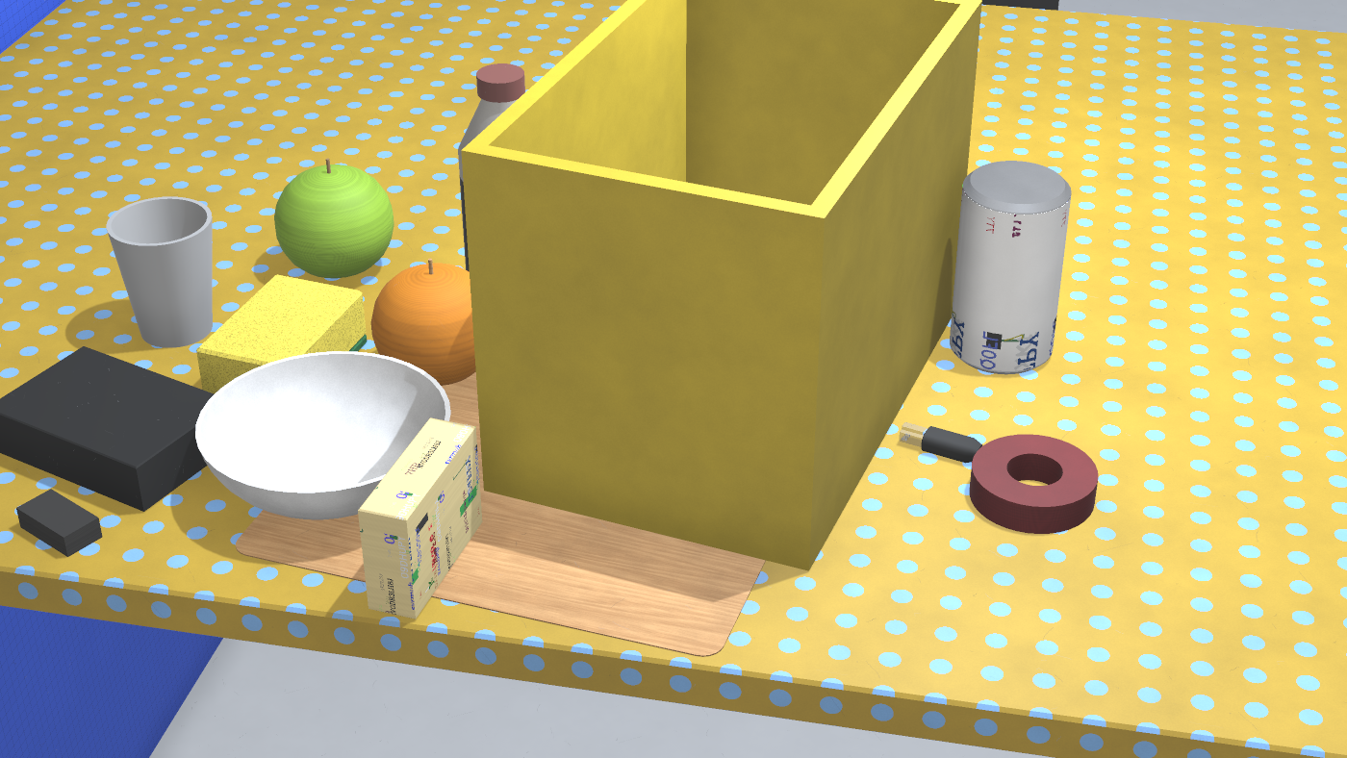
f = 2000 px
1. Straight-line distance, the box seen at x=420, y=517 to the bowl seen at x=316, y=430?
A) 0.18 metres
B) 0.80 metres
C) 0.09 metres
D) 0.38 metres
A
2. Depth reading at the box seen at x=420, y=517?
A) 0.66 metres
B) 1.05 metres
B
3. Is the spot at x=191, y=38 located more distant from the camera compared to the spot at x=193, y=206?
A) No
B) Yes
B
